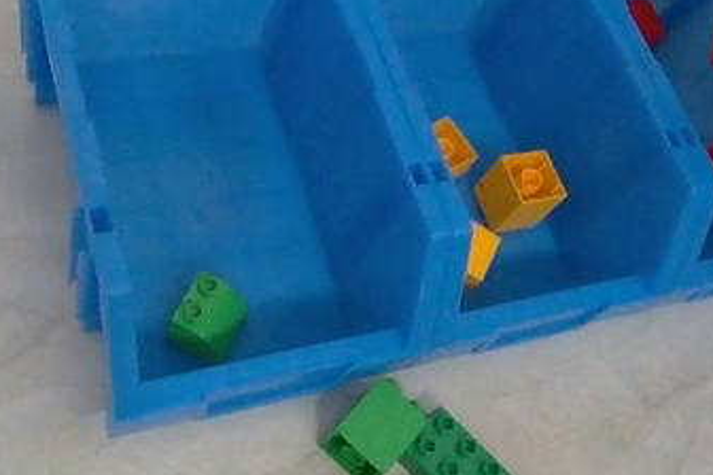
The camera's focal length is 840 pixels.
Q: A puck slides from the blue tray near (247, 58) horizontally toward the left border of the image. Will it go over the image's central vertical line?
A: no
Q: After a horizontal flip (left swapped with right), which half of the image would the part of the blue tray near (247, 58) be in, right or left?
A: right
